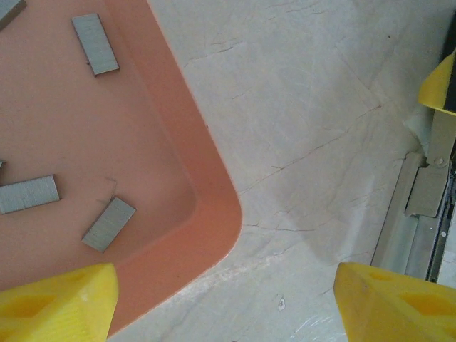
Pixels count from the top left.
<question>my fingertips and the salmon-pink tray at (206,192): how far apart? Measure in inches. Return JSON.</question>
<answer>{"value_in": 2.5}</answer>
